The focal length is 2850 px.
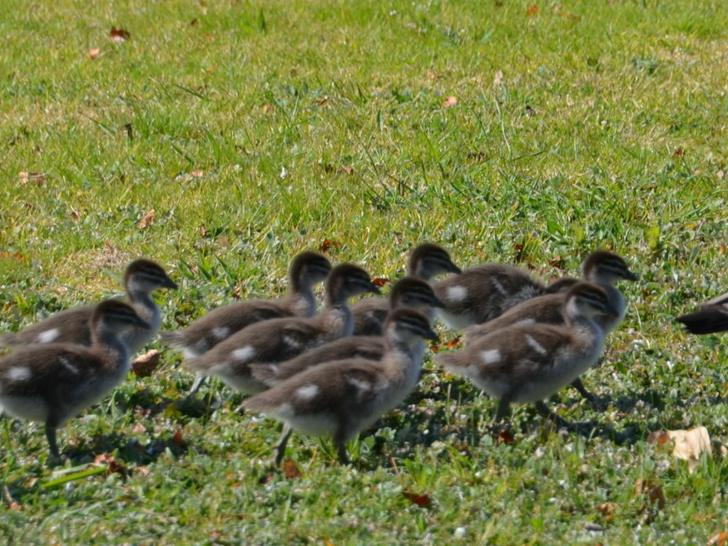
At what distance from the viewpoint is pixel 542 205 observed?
1729cm

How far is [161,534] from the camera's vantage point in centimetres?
1080

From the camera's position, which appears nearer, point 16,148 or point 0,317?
point 0,317

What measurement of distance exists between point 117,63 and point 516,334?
10.5 meters

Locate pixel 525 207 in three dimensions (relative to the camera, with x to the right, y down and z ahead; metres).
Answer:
(0.98, -0.40, 17.32)

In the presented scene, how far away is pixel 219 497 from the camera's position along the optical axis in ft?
37.4

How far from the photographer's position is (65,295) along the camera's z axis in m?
15.6

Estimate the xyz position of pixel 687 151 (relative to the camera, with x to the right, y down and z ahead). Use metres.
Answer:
(2.13, -0.80, 18.74)

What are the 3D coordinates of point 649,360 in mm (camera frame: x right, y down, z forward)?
(1417, 436, 14142)

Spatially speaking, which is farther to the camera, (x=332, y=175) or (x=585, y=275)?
(x=332, y=175)

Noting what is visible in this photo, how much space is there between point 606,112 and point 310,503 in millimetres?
9099

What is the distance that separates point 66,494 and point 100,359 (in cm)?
107

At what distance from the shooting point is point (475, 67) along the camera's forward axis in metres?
22.1

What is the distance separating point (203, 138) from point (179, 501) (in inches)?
326

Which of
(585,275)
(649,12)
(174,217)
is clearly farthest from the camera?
(649,12)

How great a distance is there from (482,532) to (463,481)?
0.92 meters

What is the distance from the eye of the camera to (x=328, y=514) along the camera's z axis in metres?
11.1

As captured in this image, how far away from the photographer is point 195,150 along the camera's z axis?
19.1 meters

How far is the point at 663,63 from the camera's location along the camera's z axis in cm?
2199

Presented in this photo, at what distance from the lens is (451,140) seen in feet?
62.7

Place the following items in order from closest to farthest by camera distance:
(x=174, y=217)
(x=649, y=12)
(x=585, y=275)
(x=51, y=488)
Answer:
(x=51, y=488), (x=585, y=275), (x=174, y=217), (x=649, y=12)

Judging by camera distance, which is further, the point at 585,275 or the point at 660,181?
the point at 660,181

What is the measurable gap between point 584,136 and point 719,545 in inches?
343
